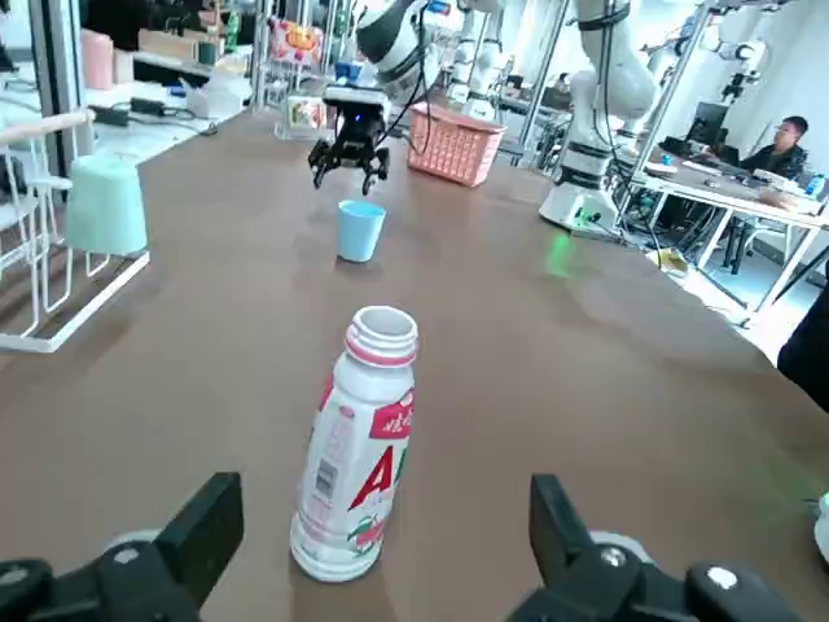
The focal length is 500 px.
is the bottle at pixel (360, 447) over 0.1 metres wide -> No.
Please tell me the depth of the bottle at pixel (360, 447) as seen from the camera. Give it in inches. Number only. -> 11.4
